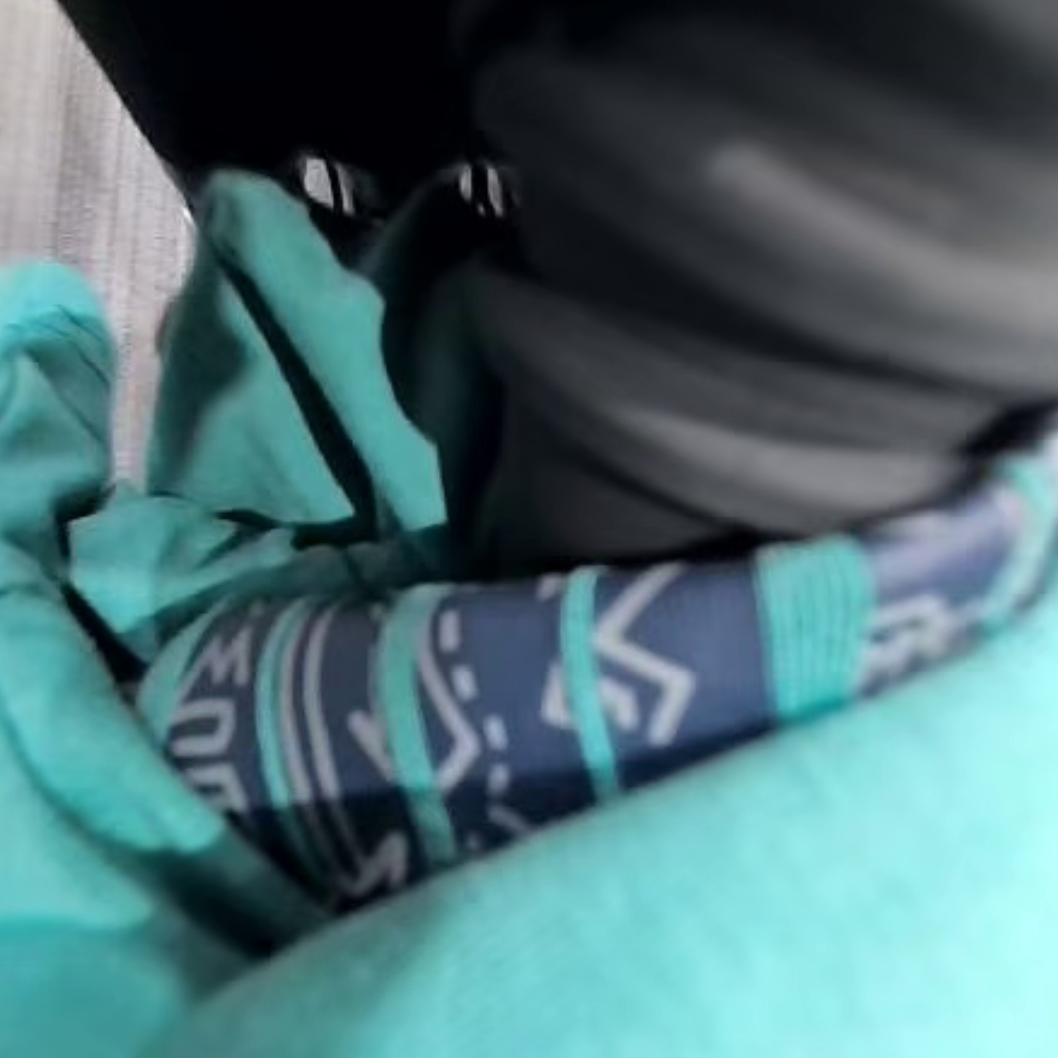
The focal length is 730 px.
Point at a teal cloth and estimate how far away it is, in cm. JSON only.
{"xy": [933, 870], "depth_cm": 5.3}
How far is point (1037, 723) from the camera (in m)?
0.056
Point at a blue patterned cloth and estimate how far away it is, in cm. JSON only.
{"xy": [385, 742], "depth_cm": 6.2}
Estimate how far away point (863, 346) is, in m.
0.060
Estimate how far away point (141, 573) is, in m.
0.076
